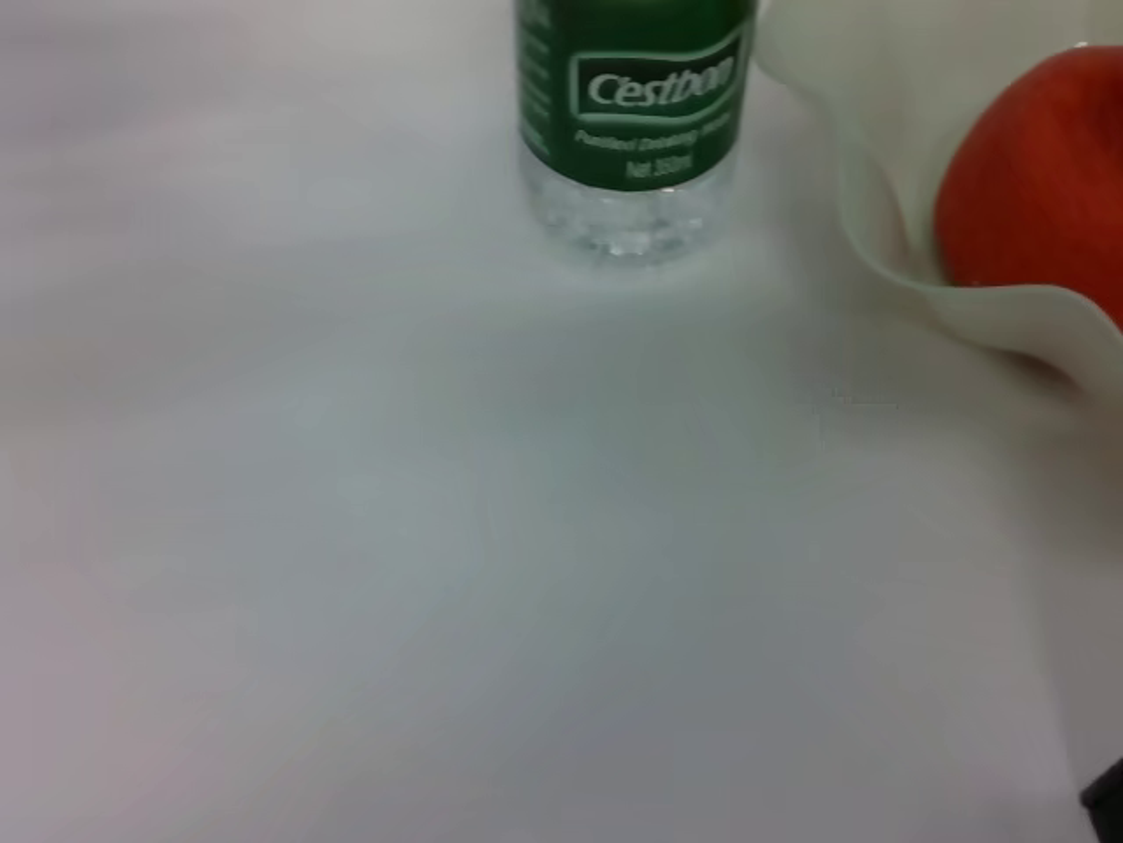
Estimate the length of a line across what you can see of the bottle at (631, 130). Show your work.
Physical span ~ 5.6 cm
Opposite edges: (520, 130), (737, 130)
Span in pixels = 737 - 520 = 217 px
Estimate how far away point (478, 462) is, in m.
0.257
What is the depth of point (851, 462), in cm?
25.8
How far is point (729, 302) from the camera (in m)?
0.288
